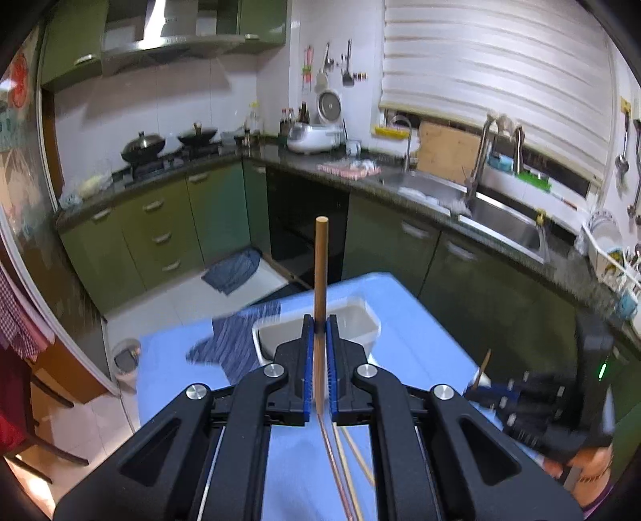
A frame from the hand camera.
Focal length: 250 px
The distance from the camera to the surface at 424,281 comes out to 89 cm.
The surface at 424,281 and the surface at 313,470 sit about 79 cm from each other.
Along the camera's viewing axis, the surface at 169,187 is 121 cm out.
Of the surface at 313,470 and the surface at 478,137, the one in front from the camera's view is the surface at 313,470.
Relative to the camera, the surface at 329,151 sits at a depth of 144 cm.
